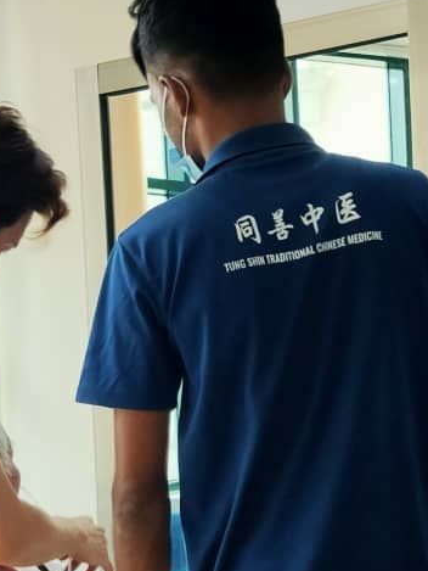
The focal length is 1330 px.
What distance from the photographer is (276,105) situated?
1.59m

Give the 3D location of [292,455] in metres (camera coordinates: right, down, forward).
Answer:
(0.08, 0.18, 1.43)

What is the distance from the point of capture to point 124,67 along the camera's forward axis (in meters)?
2.64

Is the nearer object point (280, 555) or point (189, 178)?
point (280, 555)

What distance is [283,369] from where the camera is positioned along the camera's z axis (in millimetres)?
1427

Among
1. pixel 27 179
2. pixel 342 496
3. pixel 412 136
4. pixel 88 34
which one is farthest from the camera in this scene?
pixel 88 34

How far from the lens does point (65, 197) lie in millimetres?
3132

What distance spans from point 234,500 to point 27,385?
1.82 m

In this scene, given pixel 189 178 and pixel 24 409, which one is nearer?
pixel 189 178

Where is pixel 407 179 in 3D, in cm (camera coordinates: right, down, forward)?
(21, -12, 150)

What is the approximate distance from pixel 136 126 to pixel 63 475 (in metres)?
0.89

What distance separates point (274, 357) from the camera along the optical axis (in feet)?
4.68

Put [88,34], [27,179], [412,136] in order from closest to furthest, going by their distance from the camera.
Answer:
[27,179], [412,136], [88,34]

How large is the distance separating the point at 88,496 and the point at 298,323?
173cm

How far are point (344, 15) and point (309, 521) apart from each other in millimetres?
1177

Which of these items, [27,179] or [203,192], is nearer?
[203,192]

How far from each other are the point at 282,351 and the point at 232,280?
0.31 feet

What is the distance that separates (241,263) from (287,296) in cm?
6

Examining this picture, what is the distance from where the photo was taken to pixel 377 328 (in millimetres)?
1431

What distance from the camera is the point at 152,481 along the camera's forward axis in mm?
1527

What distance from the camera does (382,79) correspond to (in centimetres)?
237

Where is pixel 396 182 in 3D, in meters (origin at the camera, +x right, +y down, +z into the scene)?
(0.20, -0.11, 1.49)

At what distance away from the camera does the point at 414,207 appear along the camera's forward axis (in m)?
1.48
